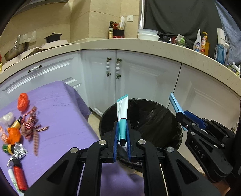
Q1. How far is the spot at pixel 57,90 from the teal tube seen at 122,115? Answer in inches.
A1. 11.8 in

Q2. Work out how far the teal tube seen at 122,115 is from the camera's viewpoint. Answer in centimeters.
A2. 12.5 cm

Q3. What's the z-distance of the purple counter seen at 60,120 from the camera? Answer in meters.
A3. 0.175 m

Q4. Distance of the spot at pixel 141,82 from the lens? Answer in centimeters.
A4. 45.6 cm

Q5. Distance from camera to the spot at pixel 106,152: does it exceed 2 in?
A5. yep

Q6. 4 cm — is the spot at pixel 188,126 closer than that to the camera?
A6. nope

